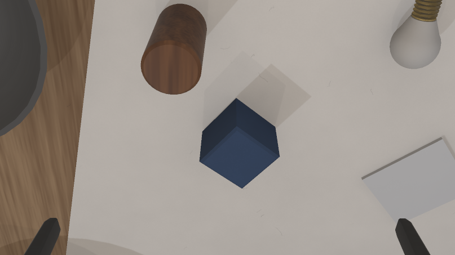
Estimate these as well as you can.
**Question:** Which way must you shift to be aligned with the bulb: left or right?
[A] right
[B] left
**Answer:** [A]

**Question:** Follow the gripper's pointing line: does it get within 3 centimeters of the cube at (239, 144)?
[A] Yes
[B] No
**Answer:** [B]

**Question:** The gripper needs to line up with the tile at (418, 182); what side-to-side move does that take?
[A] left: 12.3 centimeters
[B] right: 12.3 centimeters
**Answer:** [B]

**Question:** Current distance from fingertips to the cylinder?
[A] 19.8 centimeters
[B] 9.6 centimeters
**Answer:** [B]

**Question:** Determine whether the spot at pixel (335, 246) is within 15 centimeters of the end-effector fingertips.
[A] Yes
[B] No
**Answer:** [B]

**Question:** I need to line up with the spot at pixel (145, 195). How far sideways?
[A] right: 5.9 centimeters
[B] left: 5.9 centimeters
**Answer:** [B]

